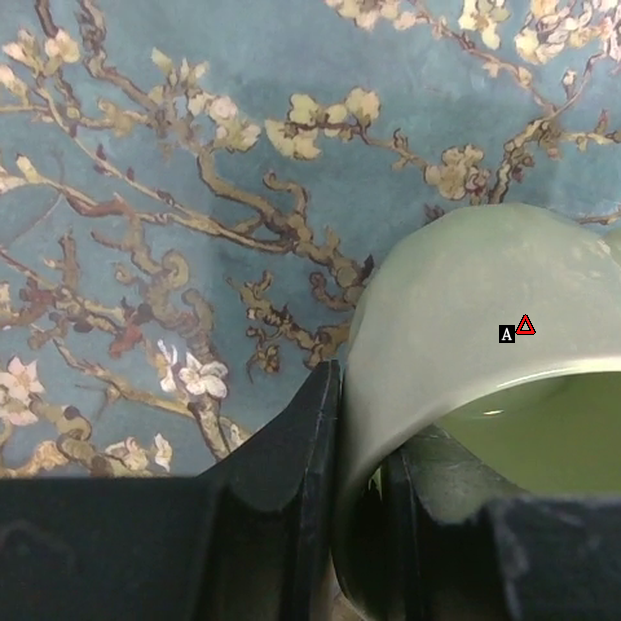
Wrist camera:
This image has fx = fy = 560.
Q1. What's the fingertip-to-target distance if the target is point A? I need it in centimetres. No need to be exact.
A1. 6 centimeters

